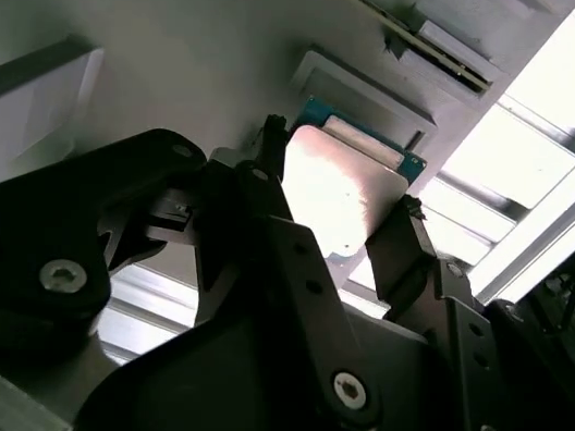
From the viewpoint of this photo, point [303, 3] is 15.2 cm away.
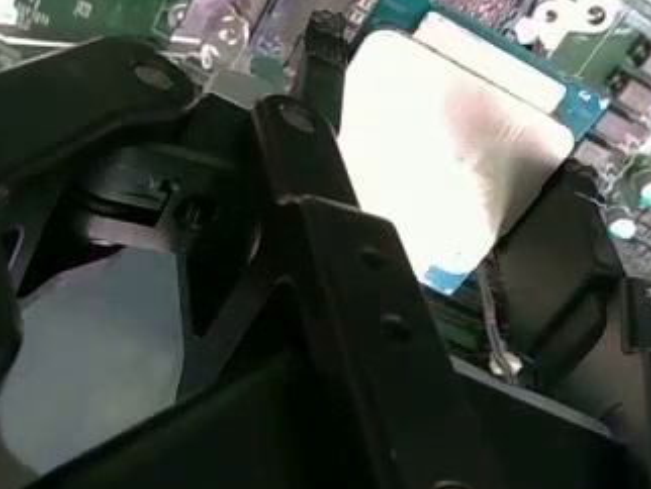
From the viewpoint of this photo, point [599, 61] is 21.1 cm away.
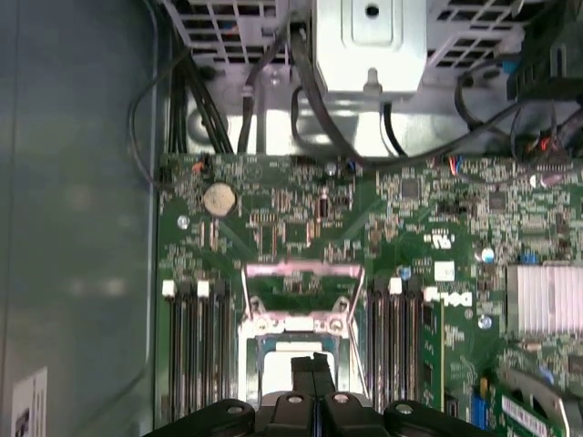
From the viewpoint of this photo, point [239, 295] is 23.0 cm away.
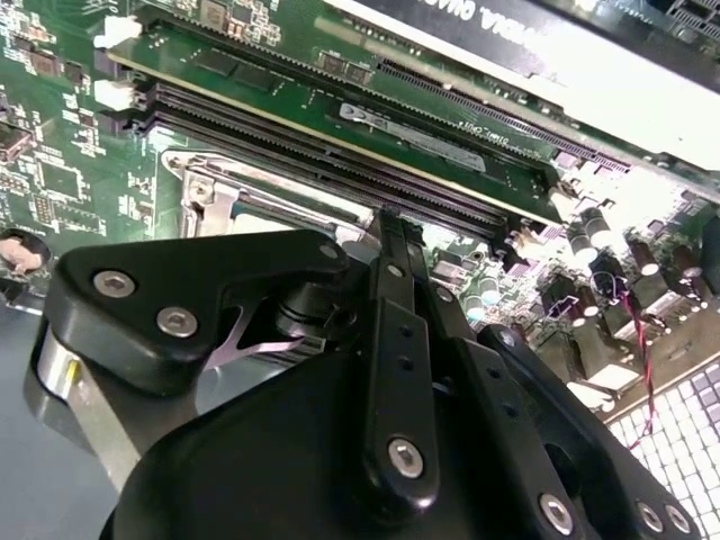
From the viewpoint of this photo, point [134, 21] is 12.1 cm away.
